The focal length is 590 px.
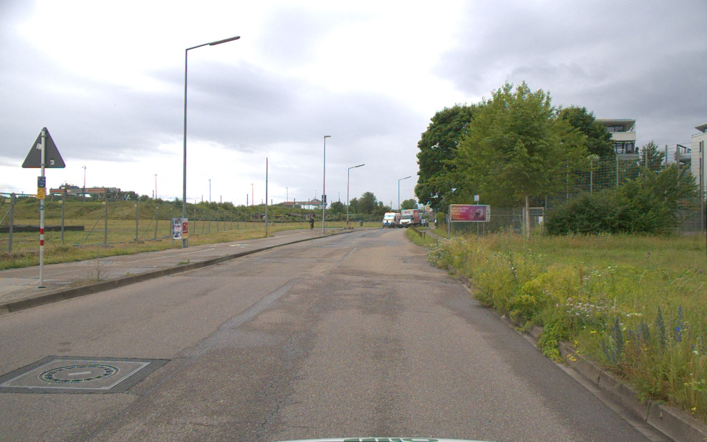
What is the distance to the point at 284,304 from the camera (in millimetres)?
10013

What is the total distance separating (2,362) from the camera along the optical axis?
5.88 meters

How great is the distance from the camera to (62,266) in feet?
50.8

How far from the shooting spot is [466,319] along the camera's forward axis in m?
9.13

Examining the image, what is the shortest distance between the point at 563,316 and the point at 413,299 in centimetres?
416

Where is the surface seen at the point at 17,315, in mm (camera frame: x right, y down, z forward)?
(-4836, 1316, 8402)

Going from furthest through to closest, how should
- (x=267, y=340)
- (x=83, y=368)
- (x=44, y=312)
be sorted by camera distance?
1. (x=44, y=312)
2. (x=267, y=340)
3. (x=83, y=368)

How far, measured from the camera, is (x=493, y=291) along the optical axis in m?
10.3

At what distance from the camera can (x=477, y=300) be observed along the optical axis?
11089 mm

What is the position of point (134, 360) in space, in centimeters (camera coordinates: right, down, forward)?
(-232, 140, 614)

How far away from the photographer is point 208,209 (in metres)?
47.4

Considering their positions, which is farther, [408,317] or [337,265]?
[337,265]

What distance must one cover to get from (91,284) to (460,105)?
63.3 m

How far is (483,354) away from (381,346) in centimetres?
120

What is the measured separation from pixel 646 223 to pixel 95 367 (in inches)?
1086

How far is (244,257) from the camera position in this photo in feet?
70.8

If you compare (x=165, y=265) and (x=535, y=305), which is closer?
(x=535, y=305)

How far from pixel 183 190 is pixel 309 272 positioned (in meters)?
12.6

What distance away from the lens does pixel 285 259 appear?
67.5ft

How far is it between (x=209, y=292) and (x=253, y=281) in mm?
1883

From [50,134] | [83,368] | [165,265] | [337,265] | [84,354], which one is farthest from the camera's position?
[337,265]

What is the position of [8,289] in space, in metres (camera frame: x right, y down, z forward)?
(-6.16, 1.21, 10.44)

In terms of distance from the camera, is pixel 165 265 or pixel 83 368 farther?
pixel 165 265
